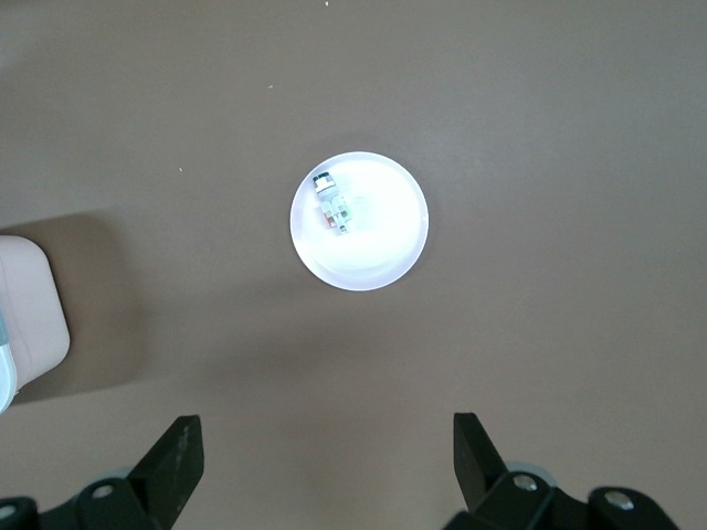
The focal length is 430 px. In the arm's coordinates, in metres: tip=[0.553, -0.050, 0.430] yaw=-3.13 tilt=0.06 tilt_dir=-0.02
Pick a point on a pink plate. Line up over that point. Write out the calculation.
Pink plate: pixel (386, 236)
Spot straight below the gripper: (364, 274)
Error right in the picture ≈ 0.030 m
Error up in the picture ≈ 0.051 m
Picture right, in the arm's axes = (cos(yaw), sin(yaw)) = (cos(-3.13), sin(-3.13)) = (-1.000, -0.012)
Picture up, in the arm's axes = (-sin(yaw), cos(yaw)) = (0.012, -1.000)
Move = error right × picture right + error up × picture up = 0.030 × (-1.000, -0.012) + 0.051 × (0.012, -1.000) = (-0.029, -0.051) m
Target = tip + move = (0.553, -0.050) + (-0.029, -0.051) = (0.524, -0.101) m
Length of the move = √((-0.029)² + (-0.051)²) = 0.059 m
Lined up before moving (within 0.02 m)? 0.059 ≥ 0.02, so no
